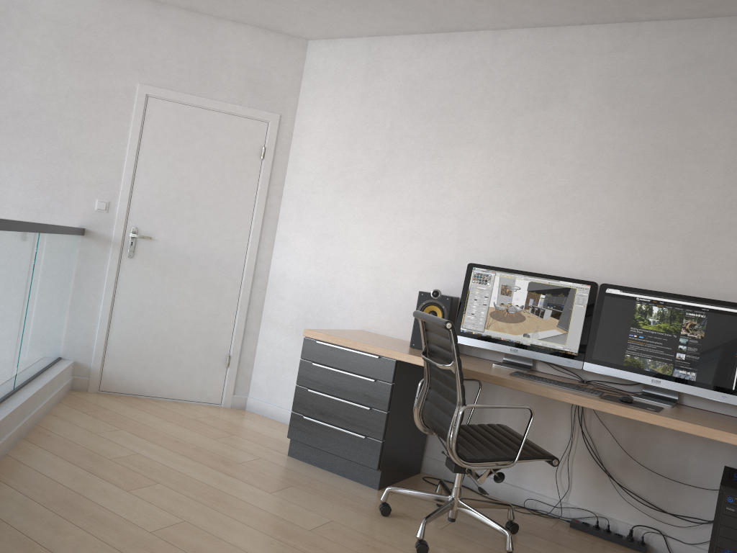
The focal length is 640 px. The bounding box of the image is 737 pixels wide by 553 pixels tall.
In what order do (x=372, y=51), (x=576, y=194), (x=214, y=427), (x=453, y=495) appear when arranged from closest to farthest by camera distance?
(x=453, y=495) → (x=576, y=194) → (x=214, y=427) → (x=372, y=51)

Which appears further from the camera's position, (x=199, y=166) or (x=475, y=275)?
(x=199, y=166)

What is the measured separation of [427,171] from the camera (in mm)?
4011

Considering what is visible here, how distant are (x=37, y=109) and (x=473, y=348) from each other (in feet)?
10.6

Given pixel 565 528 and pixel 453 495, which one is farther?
pixel 565 528

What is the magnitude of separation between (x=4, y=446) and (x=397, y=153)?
272cm

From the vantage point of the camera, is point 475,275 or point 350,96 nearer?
point 475,275

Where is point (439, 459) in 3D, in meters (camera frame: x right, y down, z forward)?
(0.42, 1.09, 3.82)

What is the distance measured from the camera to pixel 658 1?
125 inches

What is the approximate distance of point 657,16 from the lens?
332 centimetres

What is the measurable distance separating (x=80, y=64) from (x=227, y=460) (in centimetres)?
279

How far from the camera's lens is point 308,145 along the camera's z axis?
14.8ft

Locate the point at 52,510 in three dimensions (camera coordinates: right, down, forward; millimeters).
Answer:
(-1249, 924, 2525)

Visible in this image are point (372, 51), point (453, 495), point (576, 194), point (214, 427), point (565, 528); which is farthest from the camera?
point (372, 51)

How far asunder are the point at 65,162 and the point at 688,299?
152 inches

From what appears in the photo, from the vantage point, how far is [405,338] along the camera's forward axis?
4.00 m

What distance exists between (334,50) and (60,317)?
8.44 feet

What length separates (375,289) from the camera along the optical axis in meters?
4.14

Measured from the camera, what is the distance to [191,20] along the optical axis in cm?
440

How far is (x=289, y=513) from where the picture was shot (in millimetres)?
2894

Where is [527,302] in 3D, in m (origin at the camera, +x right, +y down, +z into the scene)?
(0.87, 0.14, 3.47)

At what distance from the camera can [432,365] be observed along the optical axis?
287 cm

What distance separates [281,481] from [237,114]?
256cm
